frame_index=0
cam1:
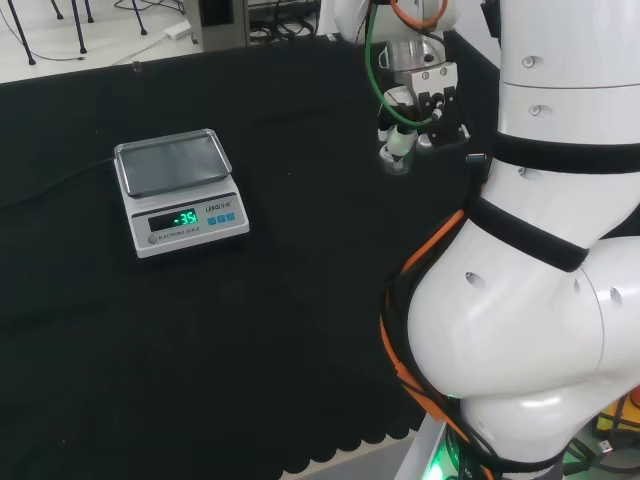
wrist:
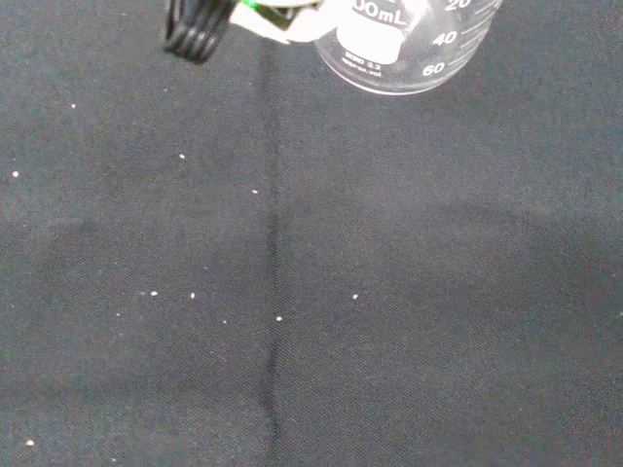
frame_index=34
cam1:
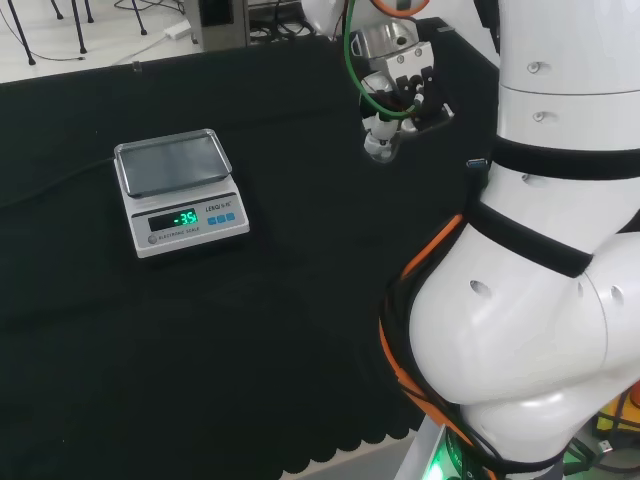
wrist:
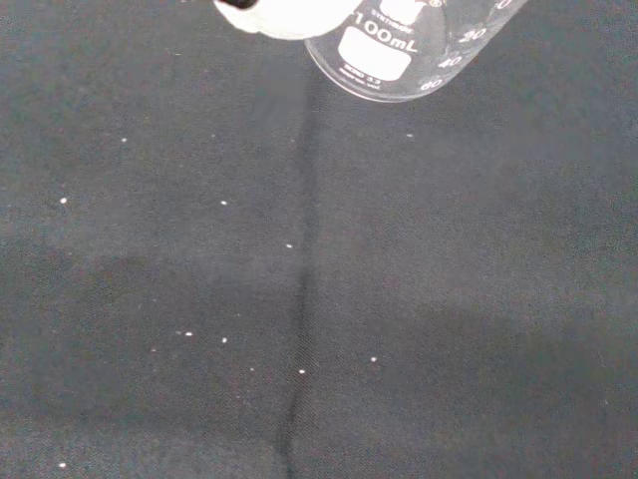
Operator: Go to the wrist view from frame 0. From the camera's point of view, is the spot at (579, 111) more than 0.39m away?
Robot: No
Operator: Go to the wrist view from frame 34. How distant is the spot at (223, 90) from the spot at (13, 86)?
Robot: 0.083m
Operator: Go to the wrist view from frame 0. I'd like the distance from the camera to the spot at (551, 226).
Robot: Roughly 0.220m from the viewpoint.
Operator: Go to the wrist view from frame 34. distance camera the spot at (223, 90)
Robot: Its depth is about 0.263m.
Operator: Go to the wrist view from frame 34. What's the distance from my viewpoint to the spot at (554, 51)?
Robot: It's about 0.302m away.
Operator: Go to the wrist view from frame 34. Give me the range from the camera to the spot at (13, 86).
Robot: I'd say 0.248m.
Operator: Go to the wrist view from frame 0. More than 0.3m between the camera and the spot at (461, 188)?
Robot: No
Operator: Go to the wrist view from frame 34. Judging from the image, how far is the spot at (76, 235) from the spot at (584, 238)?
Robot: About 0.207m, straight-line.
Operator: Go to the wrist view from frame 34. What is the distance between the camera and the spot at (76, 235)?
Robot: The depth is 0.228m.
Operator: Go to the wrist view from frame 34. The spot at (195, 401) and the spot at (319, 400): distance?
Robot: Roughly 0.043m in a straight line.
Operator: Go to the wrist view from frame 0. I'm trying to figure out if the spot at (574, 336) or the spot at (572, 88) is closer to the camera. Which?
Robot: The spot at (574, 336), by the look of it.
